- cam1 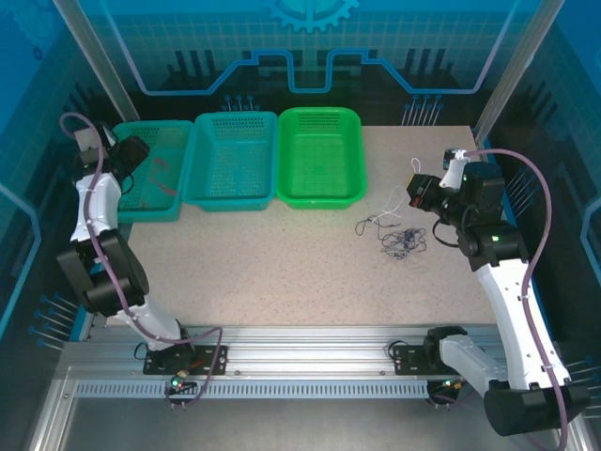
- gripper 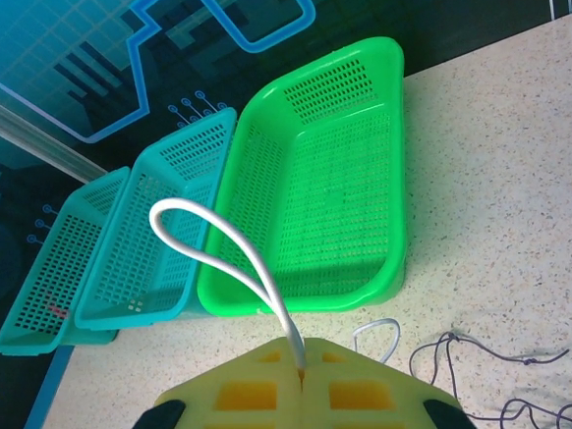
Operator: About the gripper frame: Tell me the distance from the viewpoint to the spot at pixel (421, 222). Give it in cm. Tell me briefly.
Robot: Close to 44.5 centimetres.
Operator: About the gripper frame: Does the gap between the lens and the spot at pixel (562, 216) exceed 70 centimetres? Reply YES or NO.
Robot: NO.
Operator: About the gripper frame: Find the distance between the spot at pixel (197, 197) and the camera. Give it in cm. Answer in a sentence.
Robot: The spot at pixel (197, 197) sits about 74.7 centimetres away.
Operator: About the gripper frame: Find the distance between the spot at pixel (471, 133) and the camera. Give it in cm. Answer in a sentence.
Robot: It's 46.4 centimetres away.
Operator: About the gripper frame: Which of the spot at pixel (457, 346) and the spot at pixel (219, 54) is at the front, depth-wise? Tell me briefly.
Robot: Closer: the spot at pixel (457, 346)
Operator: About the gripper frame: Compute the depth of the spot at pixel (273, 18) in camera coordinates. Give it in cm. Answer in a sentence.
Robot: I'd estimate 53.5 centimetres.
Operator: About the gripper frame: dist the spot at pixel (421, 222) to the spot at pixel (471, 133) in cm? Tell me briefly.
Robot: Roughly 13.1 centimetres in a straight line.
